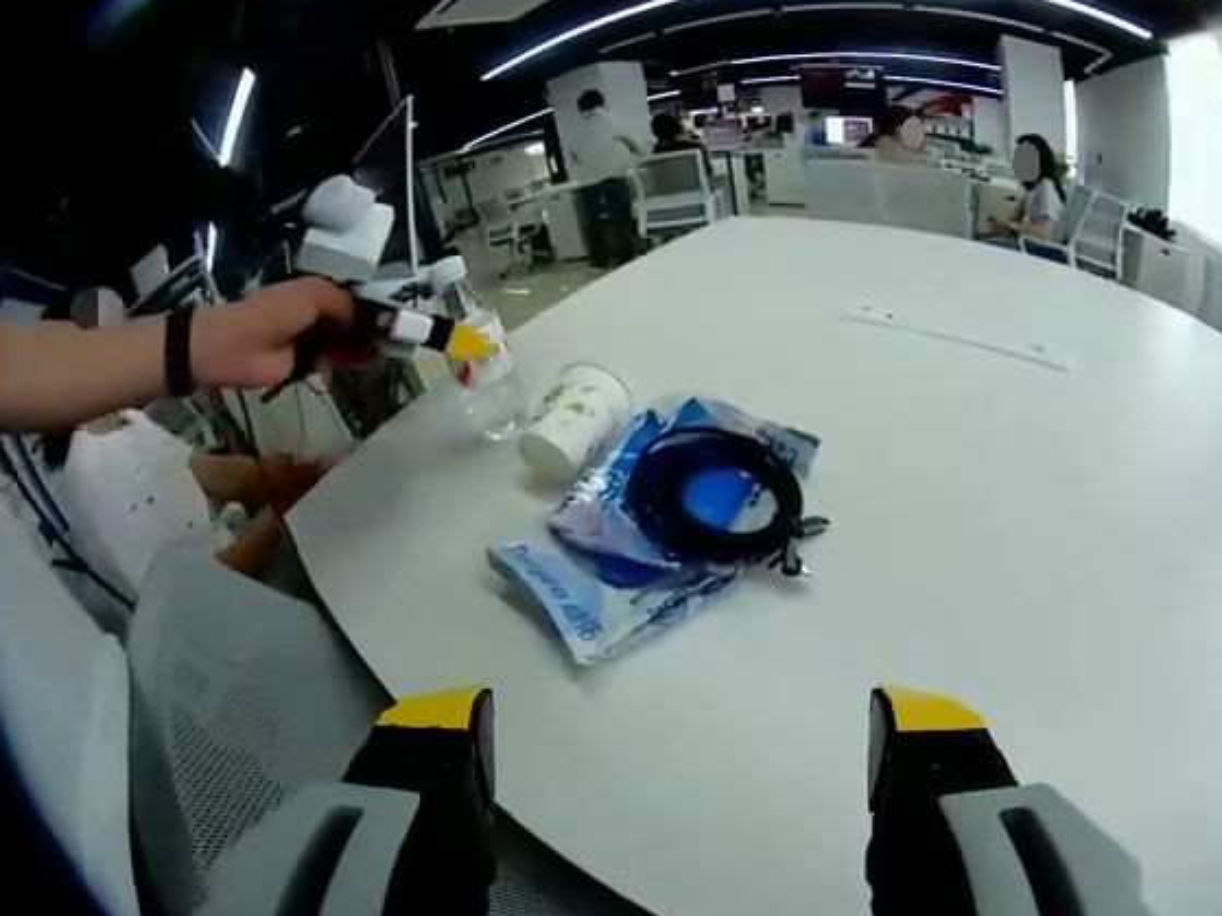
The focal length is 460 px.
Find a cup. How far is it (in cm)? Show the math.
Position in the image: (586, 403)
Endpoints: (539, 478), (609, 372)
Size in pixels = √((609 − 539)² + (478 − 372)²) = 127 px
Physical size ≈ 9.9 cm
Distance = focal length × physical size ÷ size in pixels = 460 × 9.9 ÷ 127 = 35.9 cm
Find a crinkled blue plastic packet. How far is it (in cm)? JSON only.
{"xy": [606, 586], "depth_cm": 27.2}
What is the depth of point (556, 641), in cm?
25.4
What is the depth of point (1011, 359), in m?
0.393
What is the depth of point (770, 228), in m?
0.919
